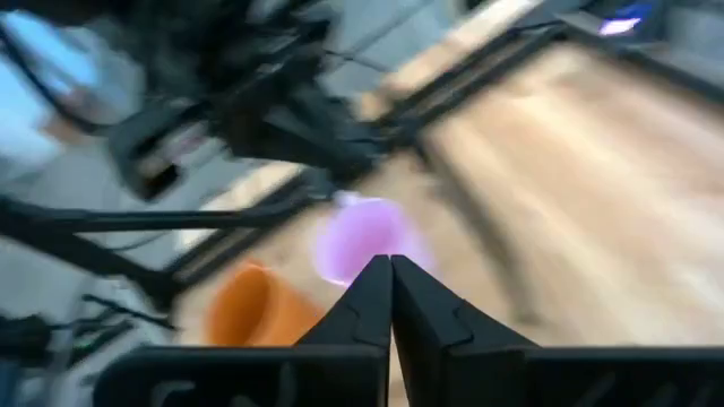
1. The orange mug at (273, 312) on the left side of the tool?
yep
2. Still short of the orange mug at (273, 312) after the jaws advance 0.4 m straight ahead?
nope
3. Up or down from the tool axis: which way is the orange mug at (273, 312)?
down
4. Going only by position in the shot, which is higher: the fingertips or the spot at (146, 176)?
the spot at (146, 176)
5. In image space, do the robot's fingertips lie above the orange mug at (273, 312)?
yep
